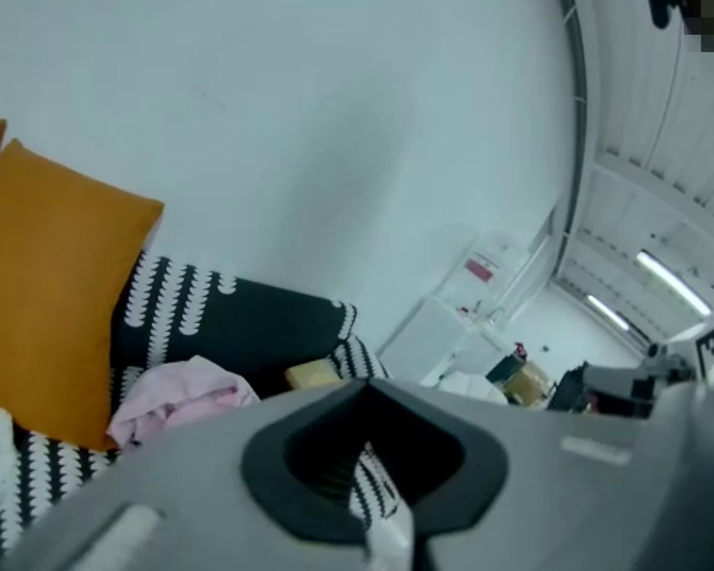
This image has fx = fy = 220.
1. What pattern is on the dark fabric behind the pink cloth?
Rows of white jagged, leaf-like stripes
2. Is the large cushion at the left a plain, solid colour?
Yes, it's plain
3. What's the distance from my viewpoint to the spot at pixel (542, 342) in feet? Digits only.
16.3
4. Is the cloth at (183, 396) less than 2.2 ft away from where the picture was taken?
Yep.
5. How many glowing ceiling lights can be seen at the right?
Two
